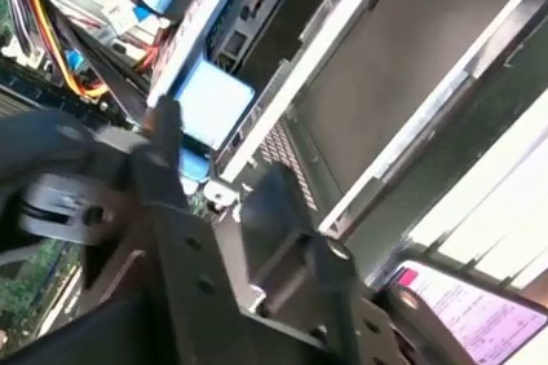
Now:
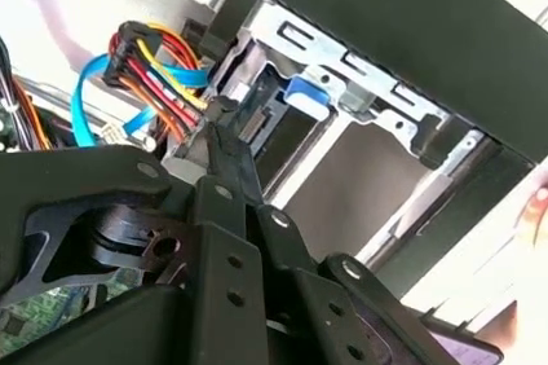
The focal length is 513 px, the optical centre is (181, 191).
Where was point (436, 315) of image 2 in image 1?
[482, 265]
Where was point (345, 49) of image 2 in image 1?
out of view
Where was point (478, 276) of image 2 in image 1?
[528, 221]
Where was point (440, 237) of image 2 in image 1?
[533, 71]
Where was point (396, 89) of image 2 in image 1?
out of view
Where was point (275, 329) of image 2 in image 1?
on the gripper
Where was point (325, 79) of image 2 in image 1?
out of view
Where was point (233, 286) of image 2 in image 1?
on the gripper
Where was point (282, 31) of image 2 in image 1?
out of view
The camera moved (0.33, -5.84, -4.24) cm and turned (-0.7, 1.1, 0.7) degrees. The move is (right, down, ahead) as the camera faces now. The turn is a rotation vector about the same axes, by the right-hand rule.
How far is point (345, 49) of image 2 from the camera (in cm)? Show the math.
In image 1: out of view, so can't triangulate
Depth by eye ~ 16.7 cm
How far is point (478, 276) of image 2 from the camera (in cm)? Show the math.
In image 1: (528, 221)
Lens distortion: small
Corrected for the turn = (528, 221) rotated by (0.7, -1.1, -0.7) degrees = (514, 210)
Shift in y = 210 - 276 = -66 px
Pixels from centre = 210 - 191 = 19 px
Depth = (focal length * move down - pixels from centre * move ahead) / shift = (513 * (-5.84) - 19 * (-4.24)) / (-66) = (-2995.92 - (-80.56)) / (-66) = -2915.36 / (-66) = 44.2 cm
